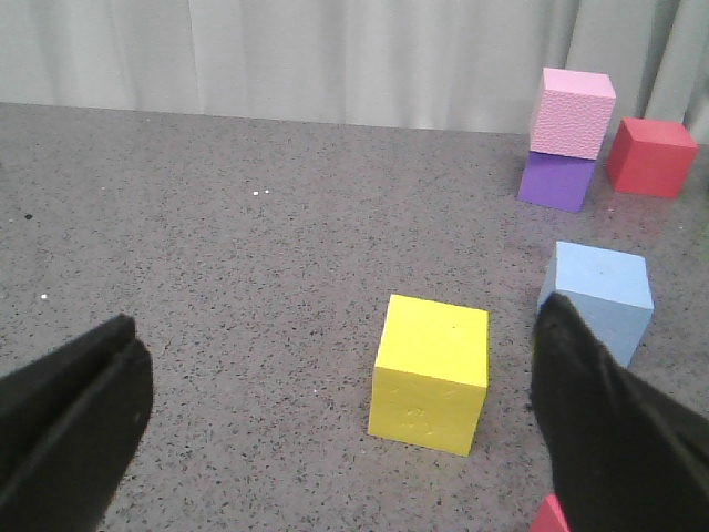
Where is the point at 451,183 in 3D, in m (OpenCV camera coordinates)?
(0.103, -0.062, 0.584)

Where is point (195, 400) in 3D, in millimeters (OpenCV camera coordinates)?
(-100, 100, 343)

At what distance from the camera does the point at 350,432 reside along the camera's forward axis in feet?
1.08

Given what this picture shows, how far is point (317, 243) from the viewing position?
485 millimetres

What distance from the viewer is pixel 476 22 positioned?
0.62 meters

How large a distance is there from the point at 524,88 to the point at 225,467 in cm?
54.8

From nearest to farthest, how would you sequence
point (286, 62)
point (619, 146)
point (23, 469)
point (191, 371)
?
point (23, 469) < point (191, 371) < point (619, 146) < point (286, 62)

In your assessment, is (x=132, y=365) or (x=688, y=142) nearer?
(x=132, y=365)

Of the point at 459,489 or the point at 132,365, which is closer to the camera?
the point at 132,365

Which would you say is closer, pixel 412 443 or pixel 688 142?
pixel 412 443

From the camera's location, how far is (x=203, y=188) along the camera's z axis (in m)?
0.55

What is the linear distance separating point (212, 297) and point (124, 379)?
34.4 cm

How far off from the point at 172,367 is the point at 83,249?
0.17 metres

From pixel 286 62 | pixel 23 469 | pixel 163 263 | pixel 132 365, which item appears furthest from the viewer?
pixel 286 62

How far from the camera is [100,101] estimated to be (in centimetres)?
70.1

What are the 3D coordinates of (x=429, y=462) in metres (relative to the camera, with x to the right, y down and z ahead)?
(0.042, 0.127, 0.314)

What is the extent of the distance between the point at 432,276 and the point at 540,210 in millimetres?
162

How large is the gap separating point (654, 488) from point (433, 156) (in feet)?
1.90

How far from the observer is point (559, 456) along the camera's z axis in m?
0.09

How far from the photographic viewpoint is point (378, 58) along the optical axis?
0.65 metres

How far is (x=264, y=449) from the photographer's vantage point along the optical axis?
317mm

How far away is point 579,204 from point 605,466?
0.50m

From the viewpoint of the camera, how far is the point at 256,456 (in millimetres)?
314
